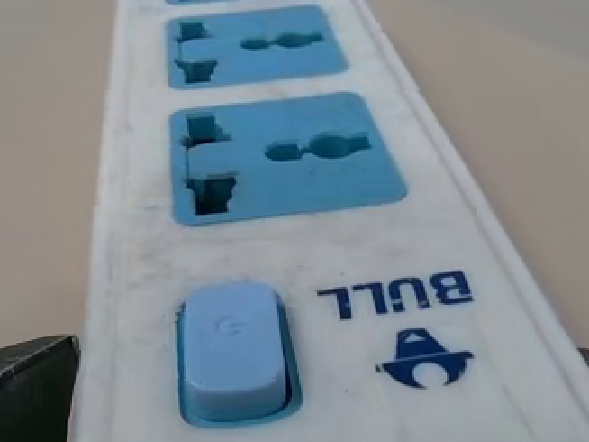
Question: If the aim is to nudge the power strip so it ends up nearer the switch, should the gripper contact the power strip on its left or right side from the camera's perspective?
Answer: right

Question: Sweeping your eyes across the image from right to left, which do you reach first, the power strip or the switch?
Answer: the power strip

